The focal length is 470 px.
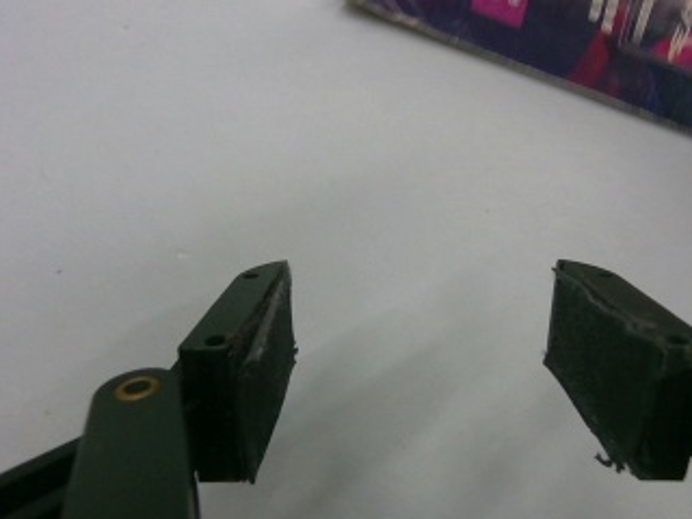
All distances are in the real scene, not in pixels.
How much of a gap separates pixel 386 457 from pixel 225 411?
61 mm

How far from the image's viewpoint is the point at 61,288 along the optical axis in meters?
0.134

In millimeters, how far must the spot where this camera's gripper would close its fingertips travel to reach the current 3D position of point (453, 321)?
31

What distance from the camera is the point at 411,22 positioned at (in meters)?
0.223

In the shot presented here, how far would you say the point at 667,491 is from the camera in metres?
0.106

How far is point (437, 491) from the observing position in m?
0.111

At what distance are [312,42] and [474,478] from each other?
0.187 m

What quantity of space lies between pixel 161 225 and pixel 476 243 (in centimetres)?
10.1

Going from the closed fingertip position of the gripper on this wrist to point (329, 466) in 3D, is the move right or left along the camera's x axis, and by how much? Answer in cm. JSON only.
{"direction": "left", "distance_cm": 2.3}

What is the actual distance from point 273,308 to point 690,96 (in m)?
0.217

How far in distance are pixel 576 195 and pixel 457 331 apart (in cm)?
7.8

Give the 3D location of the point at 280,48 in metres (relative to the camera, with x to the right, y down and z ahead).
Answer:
(-0.028, -0.092, 0.206)

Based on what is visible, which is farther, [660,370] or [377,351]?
[377,351]

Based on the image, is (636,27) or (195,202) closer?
(195,202)

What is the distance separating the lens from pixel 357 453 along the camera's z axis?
0.115 metres

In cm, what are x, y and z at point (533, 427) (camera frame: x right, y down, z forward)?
(5.0, 4.5, 12.1)

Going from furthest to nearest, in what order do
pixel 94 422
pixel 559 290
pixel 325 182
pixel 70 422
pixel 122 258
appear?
pixel 325 182, pixel 122 258, pixel 70 422, pixel 559 290, pixel 94 422

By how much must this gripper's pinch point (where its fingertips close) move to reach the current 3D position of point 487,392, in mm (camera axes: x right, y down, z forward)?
(20, 29, 14)

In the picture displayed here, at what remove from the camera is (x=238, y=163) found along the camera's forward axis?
0.547 ft

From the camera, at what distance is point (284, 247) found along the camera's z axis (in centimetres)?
14.8

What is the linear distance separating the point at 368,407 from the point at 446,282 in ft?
0.154

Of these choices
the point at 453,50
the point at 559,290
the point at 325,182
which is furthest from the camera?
the point at 453,50

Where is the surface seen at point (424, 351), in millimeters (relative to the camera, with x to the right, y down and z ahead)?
(23, 26, 132)

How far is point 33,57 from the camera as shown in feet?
0.614

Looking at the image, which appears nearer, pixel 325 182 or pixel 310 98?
pixel 325 182

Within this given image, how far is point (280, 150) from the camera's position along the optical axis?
172mm

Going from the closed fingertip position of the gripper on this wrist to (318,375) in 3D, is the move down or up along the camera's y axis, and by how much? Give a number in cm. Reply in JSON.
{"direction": "down", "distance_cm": 2.3}
